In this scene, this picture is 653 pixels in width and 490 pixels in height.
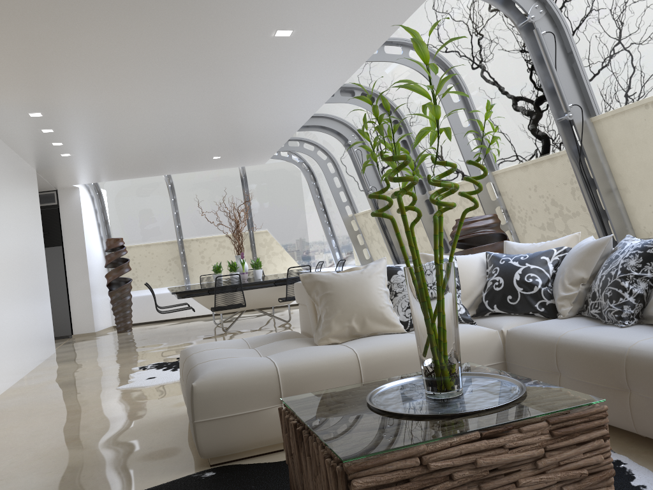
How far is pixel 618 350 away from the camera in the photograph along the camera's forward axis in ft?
8.47

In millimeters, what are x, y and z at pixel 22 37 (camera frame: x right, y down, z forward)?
(-2271, -1548, 4218)

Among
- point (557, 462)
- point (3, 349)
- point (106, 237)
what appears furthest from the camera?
point (106, 237)

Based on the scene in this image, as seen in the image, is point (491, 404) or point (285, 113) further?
point (285, 113)

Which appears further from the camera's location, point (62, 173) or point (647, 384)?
point (62, 173)

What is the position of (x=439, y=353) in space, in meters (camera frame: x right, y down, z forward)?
(0.43, 0.41, 2.17)

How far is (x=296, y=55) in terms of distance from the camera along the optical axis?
17.3ft

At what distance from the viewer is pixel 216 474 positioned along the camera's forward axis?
2.80 metres

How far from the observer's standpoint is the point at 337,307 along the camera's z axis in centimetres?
356

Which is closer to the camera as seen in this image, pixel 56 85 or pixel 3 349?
pixel 56 85

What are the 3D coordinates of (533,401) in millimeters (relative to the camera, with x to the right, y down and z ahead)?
(733, 555, 2004)

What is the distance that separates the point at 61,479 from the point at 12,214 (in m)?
5.09

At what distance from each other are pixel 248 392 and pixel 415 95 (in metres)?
5.27

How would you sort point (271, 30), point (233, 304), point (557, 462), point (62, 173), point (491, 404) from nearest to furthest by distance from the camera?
point (557, 462) → point (491, 404) → point (271, 30) → point (233, 304) → point (62, 173)

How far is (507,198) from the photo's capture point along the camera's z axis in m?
6.32

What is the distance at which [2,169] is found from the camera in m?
6.89

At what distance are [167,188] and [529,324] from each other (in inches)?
394

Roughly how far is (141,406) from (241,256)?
16.6ft

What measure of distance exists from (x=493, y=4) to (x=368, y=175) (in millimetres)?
4618

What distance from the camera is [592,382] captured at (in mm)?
2715

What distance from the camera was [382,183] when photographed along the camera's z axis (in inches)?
363

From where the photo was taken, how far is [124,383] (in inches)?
220

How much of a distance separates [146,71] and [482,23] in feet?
10.5
